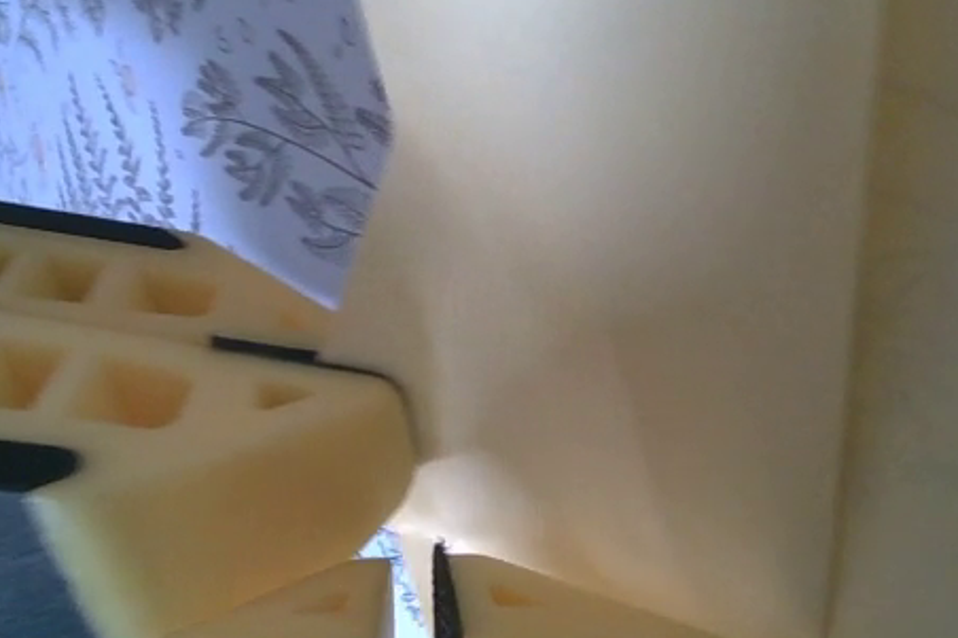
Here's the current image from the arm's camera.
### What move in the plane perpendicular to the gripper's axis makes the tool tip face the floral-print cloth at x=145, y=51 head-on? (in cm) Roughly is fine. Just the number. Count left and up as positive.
+6, +4

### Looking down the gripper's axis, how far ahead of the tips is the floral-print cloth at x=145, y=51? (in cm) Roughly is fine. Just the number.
13

